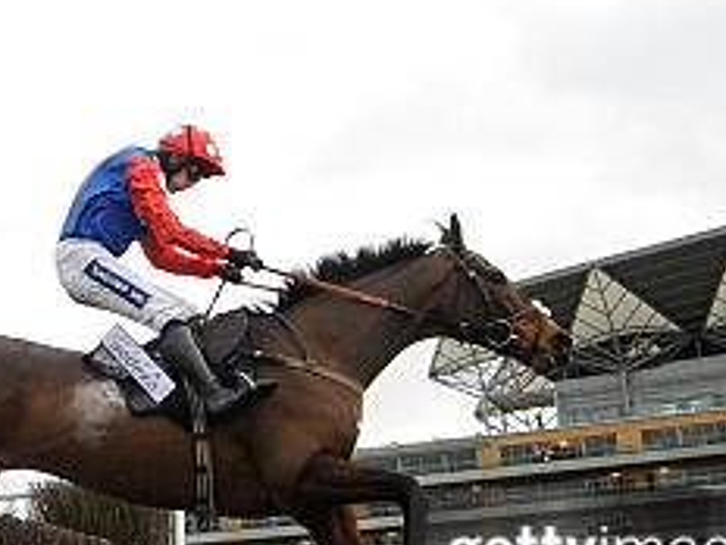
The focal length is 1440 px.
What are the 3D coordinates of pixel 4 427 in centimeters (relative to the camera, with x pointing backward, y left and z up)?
(-815, 207, -89)

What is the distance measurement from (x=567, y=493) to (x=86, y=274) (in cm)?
6866

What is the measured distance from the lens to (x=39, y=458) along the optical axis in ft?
26.4

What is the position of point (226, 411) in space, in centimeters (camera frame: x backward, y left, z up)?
(-781, 74, -76)

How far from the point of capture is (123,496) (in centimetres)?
819

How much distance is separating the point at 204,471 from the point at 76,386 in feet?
2.94

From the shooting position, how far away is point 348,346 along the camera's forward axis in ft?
27.7

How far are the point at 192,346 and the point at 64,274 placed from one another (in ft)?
3.38

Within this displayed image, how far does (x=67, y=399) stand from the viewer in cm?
801

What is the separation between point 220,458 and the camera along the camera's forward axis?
25.9ft

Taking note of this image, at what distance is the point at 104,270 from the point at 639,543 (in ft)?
95.3

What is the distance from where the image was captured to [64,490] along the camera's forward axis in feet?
61.2

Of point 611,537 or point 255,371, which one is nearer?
point 255,371

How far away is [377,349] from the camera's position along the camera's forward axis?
28.1ft

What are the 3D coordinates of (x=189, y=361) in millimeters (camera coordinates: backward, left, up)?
(-7834, 952, -489)

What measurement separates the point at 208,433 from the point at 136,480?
526mm

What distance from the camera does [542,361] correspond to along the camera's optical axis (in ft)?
30.1

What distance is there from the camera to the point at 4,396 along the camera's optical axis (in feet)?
26.7

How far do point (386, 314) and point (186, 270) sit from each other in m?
1.25
